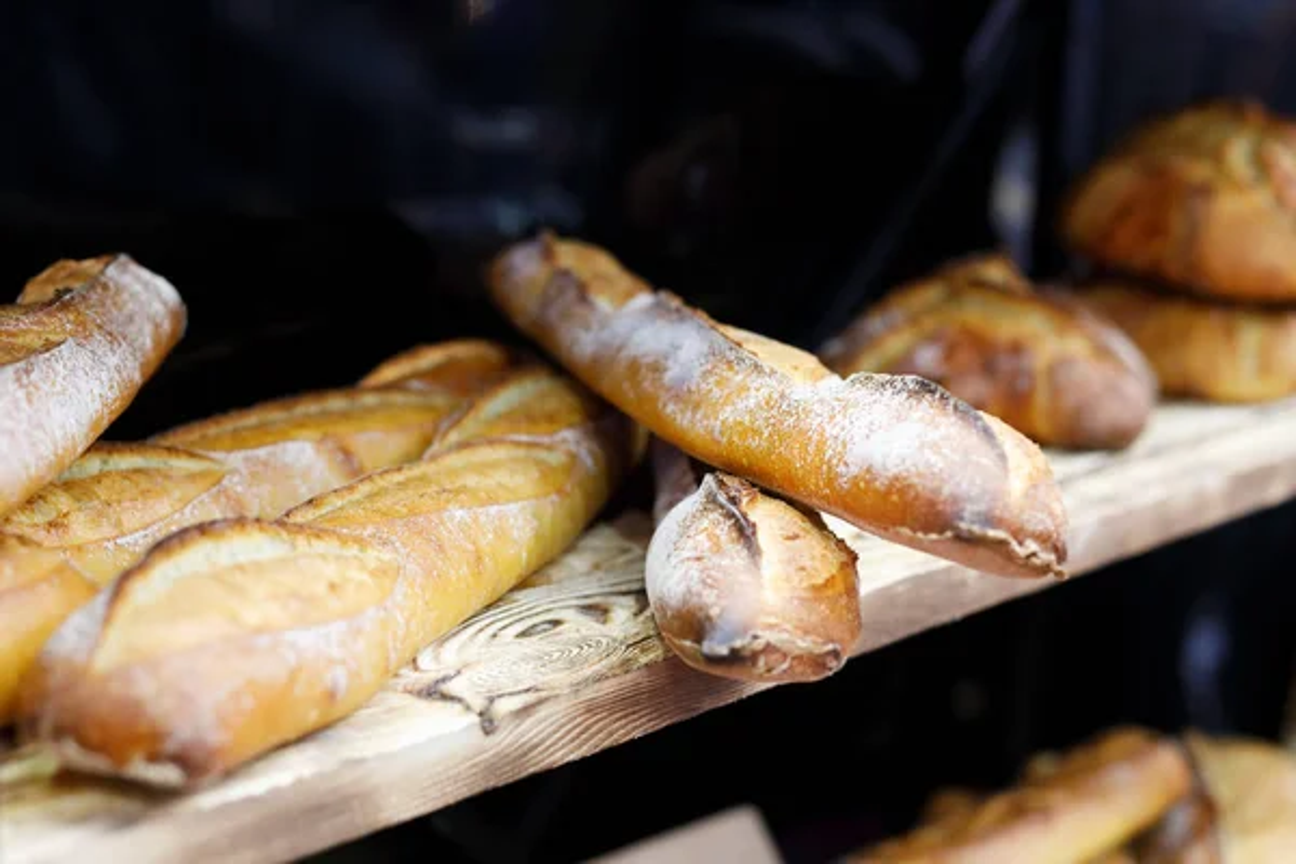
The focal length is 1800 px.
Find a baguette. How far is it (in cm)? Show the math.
Pixel: (322, 590)
Opposite edges: (24, 737), (629, 426)
Apparent size = sqrt((629 - 24)^2 + (737 - 426)^2) = 680 px
Real size ≈ 25.0 cm
Depth = focal length * real size / apparent size = 1800 * 25.0 / 680 = 66.2 cm
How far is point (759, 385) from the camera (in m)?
0.76
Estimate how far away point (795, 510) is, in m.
0.75
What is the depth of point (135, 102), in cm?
87.6
